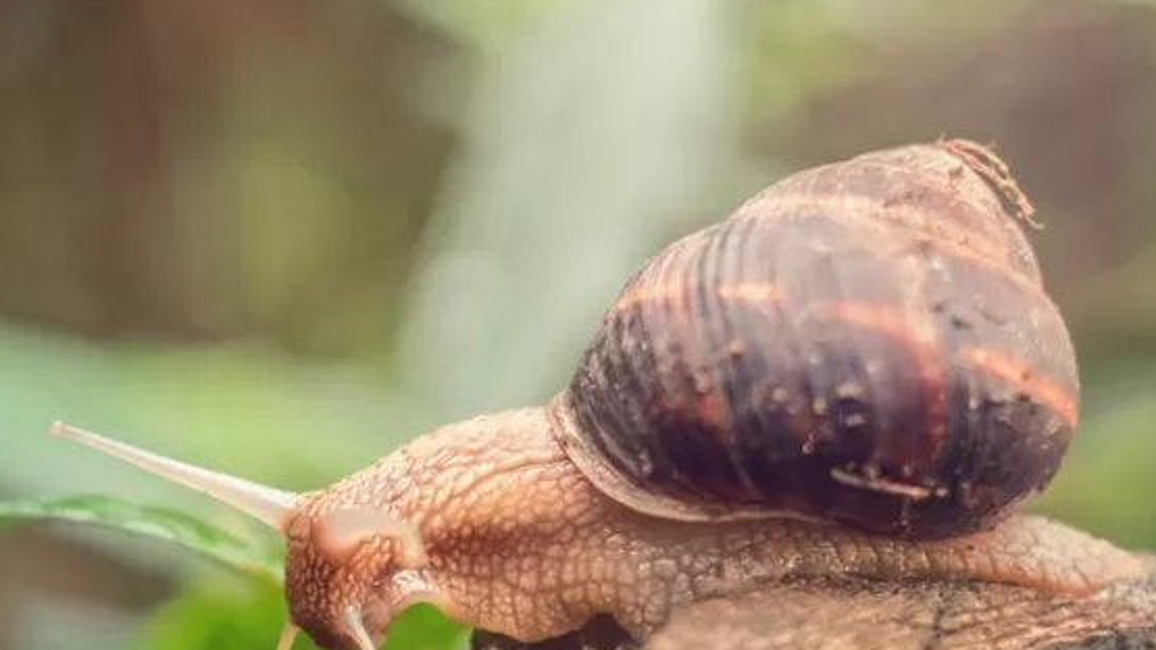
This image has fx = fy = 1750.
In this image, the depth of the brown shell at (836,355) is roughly 116 mm.
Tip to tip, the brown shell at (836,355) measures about 35 mm.
